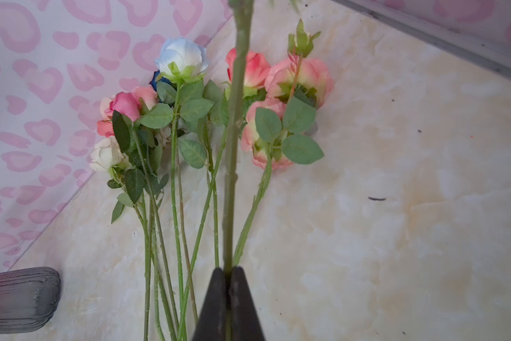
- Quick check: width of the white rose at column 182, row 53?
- 0.069m
